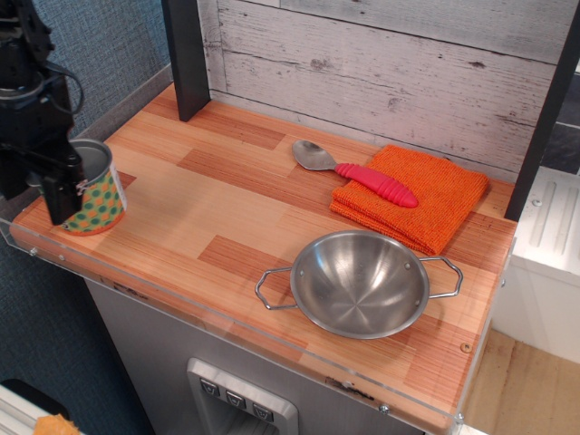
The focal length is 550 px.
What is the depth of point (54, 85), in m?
0.388
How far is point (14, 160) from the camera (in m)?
0.417
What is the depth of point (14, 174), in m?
0.438
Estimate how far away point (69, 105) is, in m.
0.407
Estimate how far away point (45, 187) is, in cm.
39.5
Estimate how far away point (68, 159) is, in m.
0.383
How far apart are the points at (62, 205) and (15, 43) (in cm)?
11.7
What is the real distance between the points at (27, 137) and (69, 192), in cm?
4.8
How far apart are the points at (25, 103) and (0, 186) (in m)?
0.094
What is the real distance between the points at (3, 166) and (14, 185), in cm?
2.2
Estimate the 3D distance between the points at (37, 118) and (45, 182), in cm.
4.5
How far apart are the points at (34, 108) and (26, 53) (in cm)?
3.8
